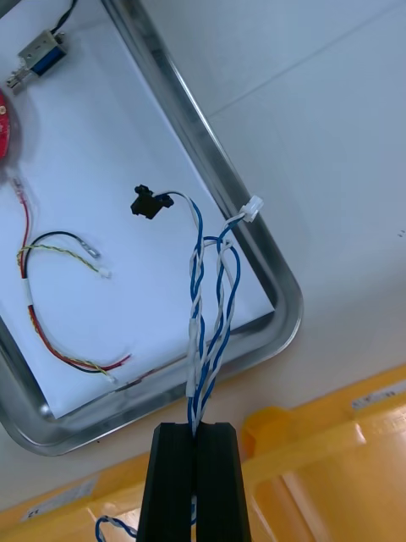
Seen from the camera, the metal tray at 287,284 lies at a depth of 22.2 centimetres.
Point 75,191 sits 26.3 centimetres from the camera.
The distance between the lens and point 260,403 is 27.0 centimetres.
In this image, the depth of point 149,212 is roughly 25.1 centimetres.
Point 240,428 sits 27.5 centimetres from the camera.
